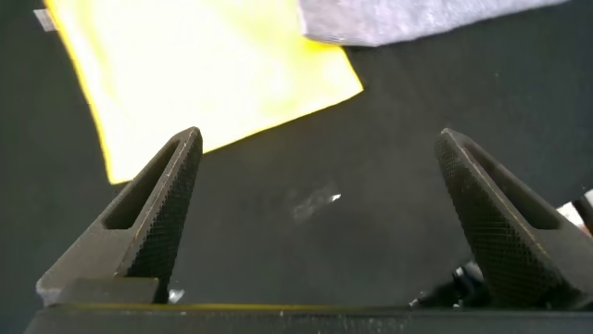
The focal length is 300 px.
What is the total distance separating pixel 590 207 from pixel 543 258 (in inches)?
14.32

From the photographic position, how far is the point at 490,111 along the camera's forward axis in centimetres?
32.8

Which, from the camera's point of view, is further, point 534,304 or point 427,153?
point 427,153

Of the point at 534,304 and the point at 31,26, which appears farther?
the point at 31,26

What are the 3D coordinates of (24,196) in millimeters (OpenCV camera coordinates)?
(-288, 33, 320)

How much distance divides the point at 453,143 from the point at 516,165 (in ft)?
0.936

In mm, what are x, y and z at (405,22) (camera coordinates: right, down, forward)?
(126, -157, 327)

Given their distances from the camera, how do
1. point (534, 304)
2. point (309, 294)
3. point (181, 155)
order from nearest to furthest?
point (534, 304) < point (181, 155) < point (309, 294)

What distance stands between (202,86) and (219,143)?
0.216ft

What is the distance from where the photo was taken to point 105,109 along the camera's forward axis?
32.6 cm

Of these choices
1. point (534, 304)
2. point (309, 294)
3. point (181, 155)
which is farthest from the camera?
point (309, 294)

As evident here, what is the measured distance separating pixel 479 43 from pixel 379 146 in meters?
0.166

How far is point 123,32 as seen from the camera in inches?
12.93

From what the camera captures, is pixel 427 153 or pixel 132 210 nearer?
pixel 132 210

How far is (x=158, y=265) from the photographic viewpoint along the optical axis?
81 millimetres

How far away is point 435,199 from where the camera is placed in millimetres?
317

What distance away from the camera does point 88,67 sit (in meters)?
0.327

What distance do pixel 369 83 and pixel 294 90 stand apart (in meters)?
0.083

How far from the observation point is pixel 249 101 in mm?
327

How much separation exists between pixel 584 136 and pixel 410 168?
0.650 feet

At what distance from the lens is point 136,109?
1.069ft

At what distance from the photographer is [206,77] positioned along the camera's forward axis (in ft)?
1.079

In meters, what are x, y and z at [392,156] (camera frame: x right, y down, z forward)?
(0.109, -0.010, 0.322)
